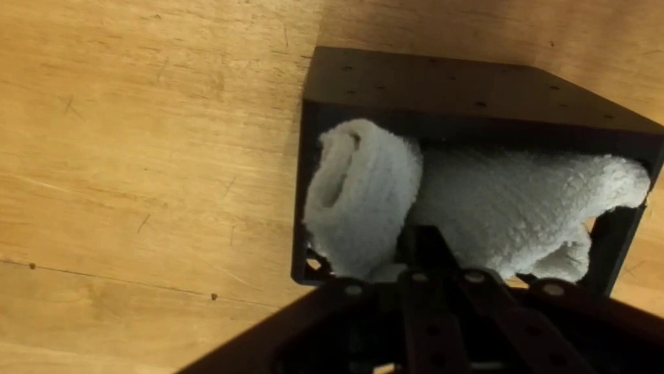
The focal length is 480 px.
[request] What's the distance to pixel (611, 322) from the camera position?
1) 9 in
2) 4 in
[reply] 2
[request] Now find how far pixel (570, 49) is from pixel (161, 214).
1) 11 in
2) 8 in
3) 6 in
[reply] 1
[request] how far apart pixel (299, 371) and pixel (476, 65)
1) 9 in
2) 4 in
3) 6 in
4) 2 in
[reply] 1
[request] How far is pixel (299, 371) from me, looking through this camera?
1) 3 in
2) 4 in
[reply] 2
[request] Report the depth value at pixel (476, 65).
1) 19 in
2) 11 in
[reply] 2
